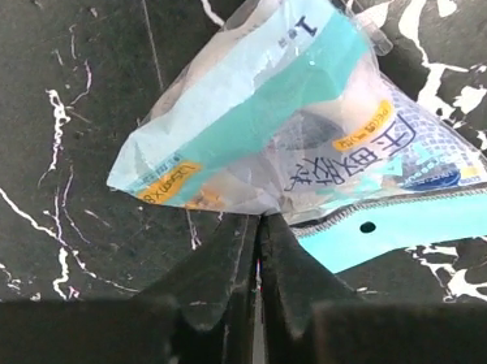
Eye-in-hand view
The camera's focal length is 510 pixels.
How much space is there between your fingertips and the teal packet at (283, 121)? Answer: about 5.3 centimetres
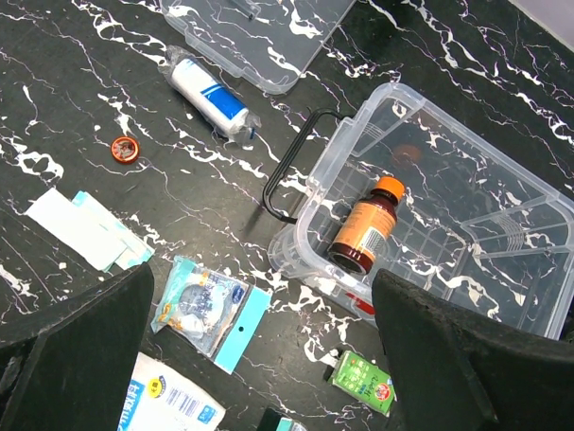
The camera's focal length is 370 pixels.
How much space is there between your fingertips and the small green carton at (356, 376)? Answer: about 24.7 centimetres
